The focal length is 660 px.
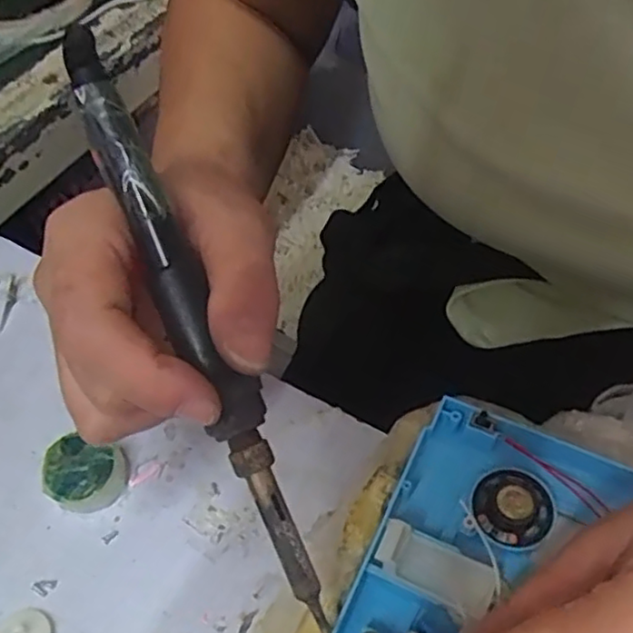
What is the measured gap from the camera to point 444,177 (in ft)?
0.926

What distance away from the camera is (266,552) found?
0.877ft

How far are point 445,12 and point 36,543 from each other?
0.270 meters

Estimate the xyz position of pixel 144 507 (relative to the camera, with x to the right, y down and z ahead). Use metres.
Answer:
(-0.075, 0.084, 0.284)

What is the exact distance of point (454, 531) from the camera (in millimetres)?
237

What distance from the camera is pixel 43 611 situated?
0.258 metres

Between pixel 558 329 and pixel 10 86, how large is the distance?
14.93 inches

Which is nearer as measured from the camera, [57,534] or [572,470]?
[572,470]

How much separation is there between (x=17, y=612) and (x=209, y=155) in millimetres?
198

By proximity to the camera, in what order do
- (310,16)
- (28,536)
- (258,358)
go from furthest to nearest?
(310,16), (28,536), (258,358)

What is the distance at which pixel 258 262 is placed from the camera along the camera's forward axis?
0.202 meters

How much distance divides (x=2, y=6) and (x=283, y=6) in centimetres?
27.7

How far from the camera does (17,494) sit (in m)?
0.291

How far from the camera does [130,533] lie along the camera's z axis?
278 millimetres

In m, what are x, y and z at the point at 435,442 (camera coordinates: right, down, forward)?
(0.046, 0.049, 0.250)

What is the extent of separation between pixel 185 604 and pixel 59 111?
1.103 feet

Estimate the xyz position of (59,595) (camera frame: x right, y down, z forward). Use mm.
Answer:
(-104, 113, 262)

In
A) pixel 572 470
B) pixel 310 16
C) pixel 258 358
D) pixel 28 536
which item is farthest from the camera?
pixel 310 16

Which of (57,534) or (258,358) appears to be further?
(57,534)

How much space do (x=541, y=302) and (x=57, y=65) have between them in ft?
1.172

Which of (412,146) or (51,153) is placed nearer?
(412,146)

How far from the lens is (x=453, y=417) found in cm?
25.1

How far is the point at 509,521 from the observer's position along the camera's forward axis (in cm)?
23.2
